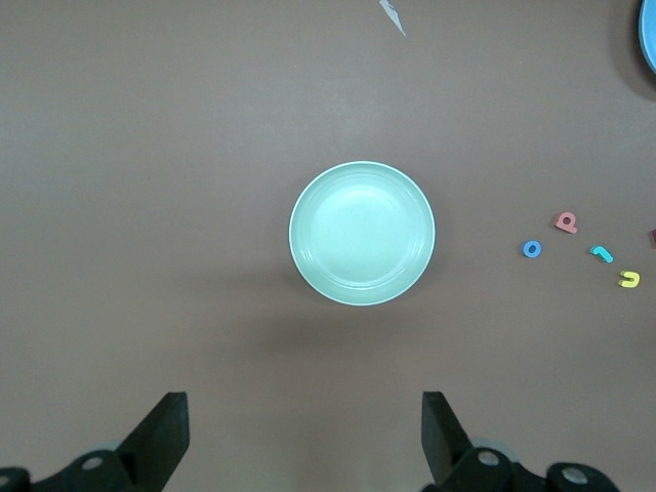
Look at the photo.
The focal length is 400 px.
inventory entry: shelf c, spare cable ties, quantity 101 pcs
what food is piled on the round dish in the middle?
there's no food on it, the dish in the middle is empty.

distance from camera to the green plate seen at (x=361, y=234)?
about 559 millimeters

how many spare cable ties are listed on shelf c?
101 pcs

Give the 3D distance separating the green plate seen at (x=361, y=234) and the point at (x=77, y=356).
about 459 millimeters

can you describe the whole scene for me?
it's a view down onto a smooth grey-brown surface with an empty pale green plate near the middle. small pink, blue, teal and yellow pieces are scattered on the right, and part of a blue rounded object shows in the top right corner. two black gripper fingers reach in from the bottom edge.

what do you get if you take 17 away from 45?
45 minus 17 is 28.

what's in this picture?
a mint-green plate sits on a plain grey-brown surface, with a few small colourful letter-like pieces to its right and two dark gripper fingers at the bottom.

depth from camera for the point at (x=161, y=34)
about 513 millimeters

